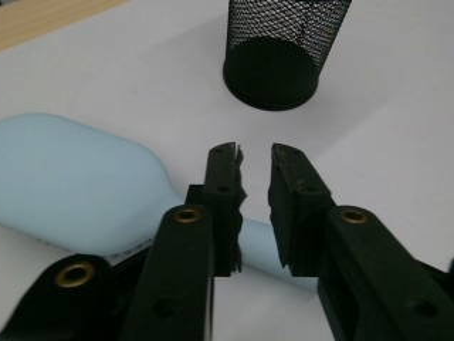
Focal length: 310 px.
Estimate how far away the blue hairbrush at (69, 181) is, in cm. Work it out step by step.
Actual size ≈ 7.1 cm
Endpoints: (48, 242), (89, 125)
Size in pixels = √((89 - 48)² + (242 - 125)²) = 124 px
Distance = focal length · actual size / size in pixels = 310 · 7.1 / 124 = 17.8 cm
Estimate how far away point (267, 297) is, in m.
0.18
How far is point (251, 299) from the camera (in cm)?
18.1
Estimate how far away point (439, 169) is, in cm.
23.3
